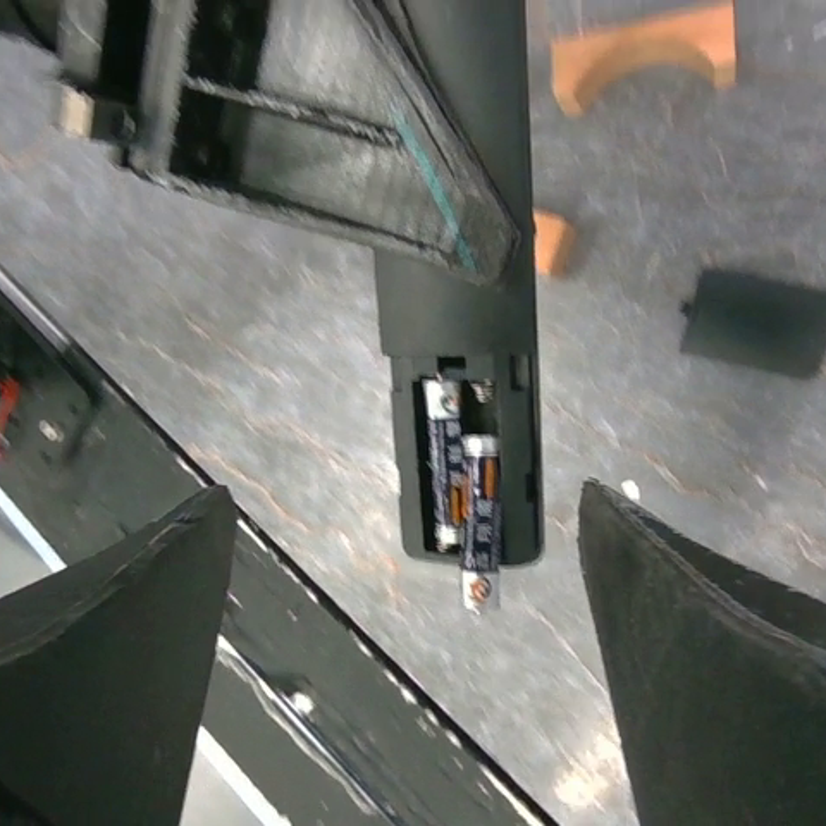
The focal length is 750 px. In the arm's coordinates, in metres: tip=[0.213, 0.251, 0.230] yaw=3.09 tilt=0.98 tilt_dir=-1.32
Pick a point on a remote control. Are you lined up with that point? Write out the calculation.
Remote control: pixel (455, 310)
Spot straight below the gripper: (471, 488)
Offset right in the image ~ 0.001 m
Offset up in the image ~ 0.043 m
Image right, in the arm's axes = (cos(yaw), sin(yaw)) = (cos(3.09), sin(3.09)) = (-0.999, 0.052)
Image up, in the arm's axes = (-sin(yaw), cos(yaw)) = (-0.052, -0.999)
Move = offset right * image right + offset up * image up = 0.001 * (-0.999, 0.052) + 0.043 * (-0.052, -0.999) = (-0.003, -0.043) m
Target = tip + move = (0.213, 0.251) + (-0.003, -0.043) = (0.210, 0.208) m
Distance to move = sqrt((-0.003)**2 + (-0.043)**2) = 0.043 m
Lined up (within 0.02 m)? 0.043 >= 0.02, so no
